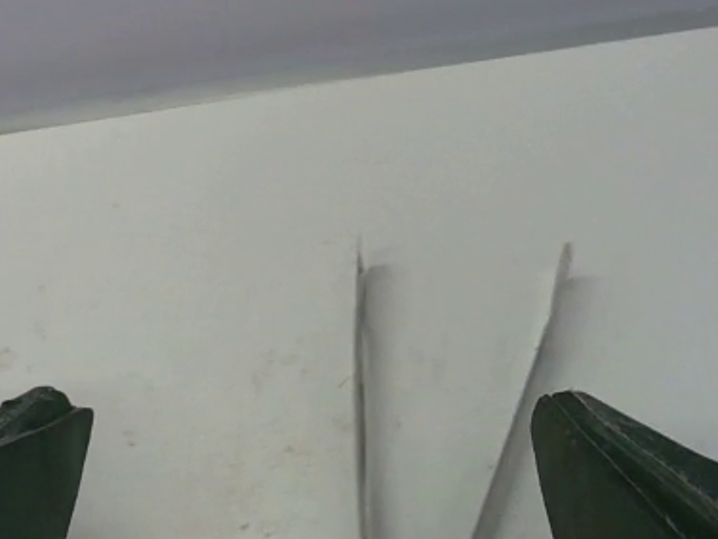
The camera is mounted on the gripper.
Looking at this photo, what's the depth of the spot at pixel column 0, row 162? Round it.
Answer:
Somewhere near 61 cm.
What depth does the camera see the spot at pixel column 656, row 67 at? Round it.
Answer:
Somewhere near 58 cm.
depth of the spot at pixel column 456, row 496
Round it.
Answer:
Roughly 42 cm from the viewpoint.
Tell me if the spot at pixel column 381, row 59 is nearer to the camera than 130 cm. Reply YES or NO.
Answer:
YES
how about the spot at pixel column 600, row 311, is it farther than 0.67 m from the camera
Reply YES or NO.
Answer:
NO
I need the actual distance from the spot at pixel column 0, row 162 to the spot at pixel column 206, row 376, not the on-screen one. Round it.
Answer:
My estimate is 27 cm.
